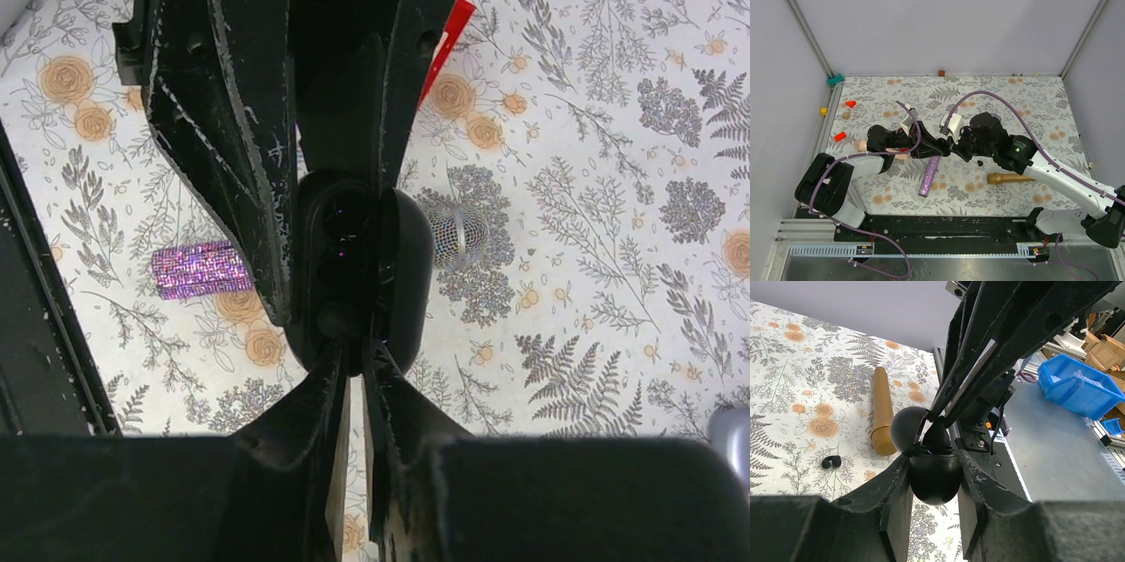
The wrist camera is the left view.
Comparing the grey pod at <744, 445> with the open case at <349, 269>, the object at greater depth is the grey pod.
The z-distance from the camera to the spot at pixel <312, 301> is 14.8 cm.
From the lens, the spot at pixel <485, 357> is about 39.8 cm away.
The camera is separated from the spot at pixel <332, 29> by 15.2 cm.
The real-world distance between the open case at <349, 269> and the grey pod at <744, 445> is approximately 40.1 cm.
